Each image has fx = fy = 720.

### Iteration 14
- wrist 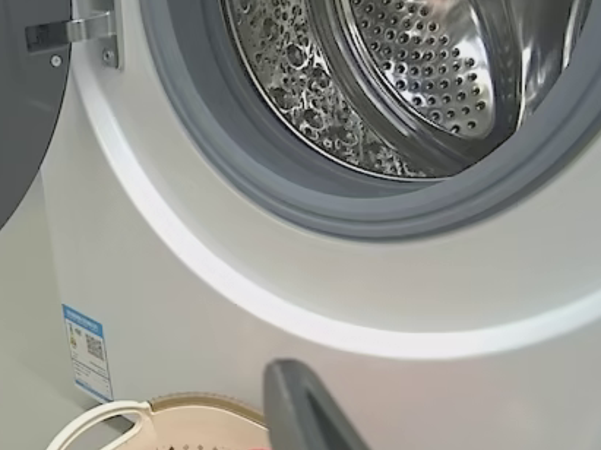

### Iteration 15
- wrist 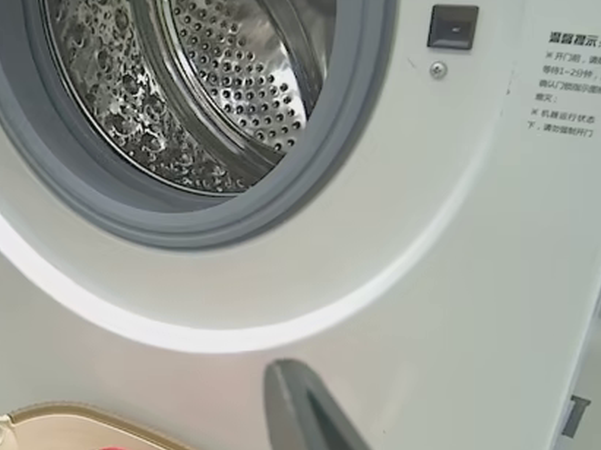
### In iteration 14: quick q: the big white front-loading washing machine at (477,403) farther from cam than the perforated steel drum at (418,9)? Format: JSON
{"answer": false}

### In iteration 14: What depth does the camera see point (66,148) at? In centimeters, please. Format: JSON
{"answer_cm": 60.6}

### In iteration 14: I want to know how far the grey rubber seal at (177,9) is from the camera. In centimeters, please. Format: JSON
{"answer_cm": 53.4}

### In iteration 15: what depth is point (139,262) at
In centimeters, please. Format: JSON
{"answer_cm": 54.2}

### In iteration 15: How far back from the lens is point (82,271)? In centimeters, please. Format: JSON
{"answer_cm": 56.6}

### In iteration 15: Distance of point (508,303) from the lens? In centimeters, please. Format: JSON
{"answer_cm": 42.5}

